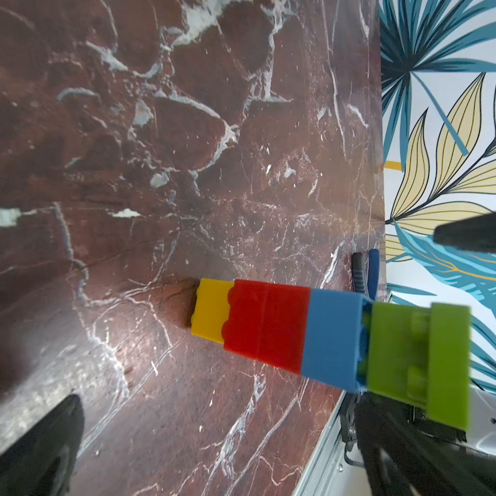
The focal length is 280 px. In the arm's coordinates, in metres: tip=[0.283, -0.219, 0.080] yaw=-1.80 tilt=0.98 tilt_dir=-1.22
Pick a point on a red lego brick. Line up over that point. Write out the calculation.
Red lego brick: pixel (263, 333)
Going straight down, the gripper lands at: (117, 358)
Error right in the image ≈ 0.030 m
Error up in the image ≈ 0.015 m
Image right, in the arm's axes = (cos(yaw), sin(yaw)) = (cos(-1.80), sin(-1.80)) = (-0.227, -0.974)
Image up, in the arm's axes = (-sin(yaw), cos(yaw)) = (0.974, -0.227)
Move = error right × image right + error up × image up = 0.030 × (-0.227, -0.974) + 0.015 × (0.974, -0.227) = (0.008, -0.033) m
Goal = tip + move = (0.283, -0.219) + (0.008, -0.033) = (0.291, -0.252) m
Distance to move = √(0.008² + (-0.033)²) = 0.034 m
Lined up before moving (within 0.02 m)? 0.034 ≥ 0.02, so no
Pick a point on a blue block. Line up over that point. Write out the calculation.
Blue block: pixel (337, 338)
Going straight down, the gripper lands at: (117, 358)
Error right in the image ≈ 0.030 m
Error up in the image ≈ 0.019 m
Image right, in the arm's axes = (cos(yaw), sin(yaw)) = (cos(-1.80), sin(-1.80)) = (-0.227, -0.974)
Image up, in the arm's axes = (-sin(yaw), cos(yaw)) = (0.974, -0.227)
Move = error right × image right + error up × image up = 0.030 × (-0.227, -0.974) + 0.019 × (0.974, -0.227) = (0.012, -0.034) m
Goal = tip + move = (0.283, -0.219) + (0.012, -0.034) = (0.295, -0.253) m
Distance to move = √(0.012² + (-0.034)²) = 0.036 m
Lined up before moving (within 0.02 m)? 0.036 ≥ 0.02, so no
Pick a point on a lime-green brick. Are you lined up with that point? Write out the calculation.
Lime-green brick: pixel (417, 360)
Going straight down, the gripper lands at: (117, 358)
Error right in the image ≈ 0.040 m
Error up in the image ≈ 0.014 m
Image right, in the arm's axes = (cos(yaw), sin(yaw)) = (cos(-1.80), sin(-1.80)) = (-0.227, -0.974)
Image up, in the arm's axes = (-sin(yaw), cos(yaw)) = (0.974, -0.227)
Move = error right × image right + error up × image up = 0.040 × (-0.227, -0.974) + 0.014 × (0.974, -0.227) = (0.005, -0.042) m
Goal = tip + move = (0.283, -0.219) + (0.005, -0.042) = (0.288, -0.261) m
Distance to move = √(0.005² + (-0.042)²) = 0.042 m
Lined up (within 0.02 m)? 0.042 ≥ 0.02, so no
